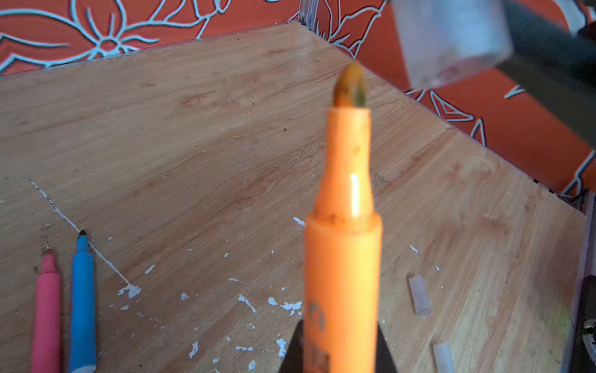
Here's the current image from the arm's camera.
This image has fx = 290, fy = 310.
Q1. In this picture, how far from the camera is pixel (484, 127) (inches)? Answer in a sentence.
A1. The range from the camera to pixel (484, 127) is 22.1 inches.

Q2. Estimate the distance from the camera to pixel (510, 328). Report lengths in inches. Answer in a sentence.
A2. Along the camera's viewing axis, pixel (510, 328) is 11.8 inches out.

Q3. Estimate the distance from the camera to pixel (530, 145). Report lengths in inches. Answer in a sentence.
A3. Seen from the camera, pixel (530, 145) lies at a depth of 20.1 inches.

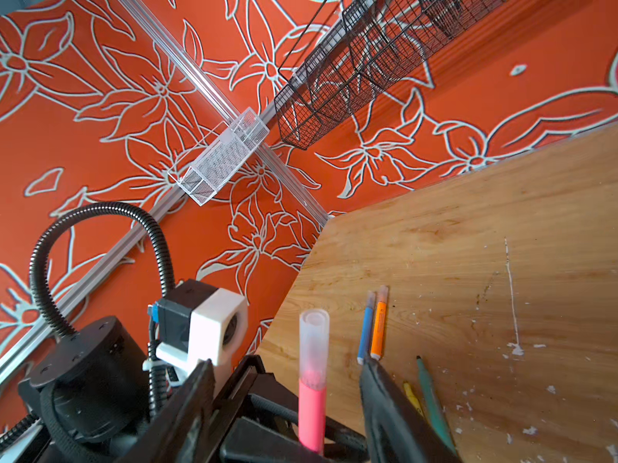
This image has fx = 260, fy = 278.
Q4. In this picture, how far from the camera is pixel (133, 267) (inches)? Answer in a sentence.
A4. The range from the camera to pixel (133, 267) is 23.6 inches.

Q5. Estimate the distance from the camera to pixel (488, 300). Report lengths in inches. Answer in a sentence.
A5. Along the camera's viewing axis, pixel (488, 300) is 15.1 inches out.

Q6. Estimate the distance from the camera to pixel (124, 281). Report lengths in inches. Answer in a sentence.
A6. Seen from the camera, pixel (124, 281) lies at a depth of 23.0 inches.

